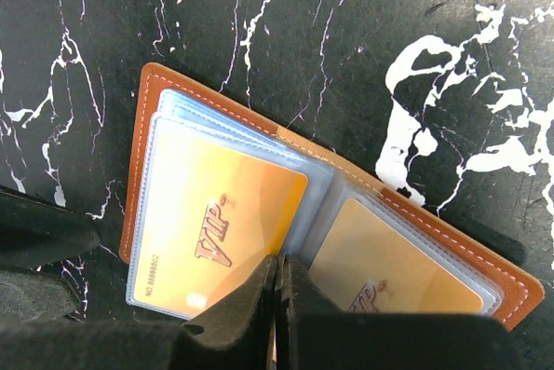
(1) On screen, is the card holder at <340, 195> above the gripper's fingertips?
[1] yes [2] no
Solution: 1
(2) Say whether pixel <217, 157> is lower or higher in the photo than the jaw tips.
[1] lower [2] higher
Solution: 2
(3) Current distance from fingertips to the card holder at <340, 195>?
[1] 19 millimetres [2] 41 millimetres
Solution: 2
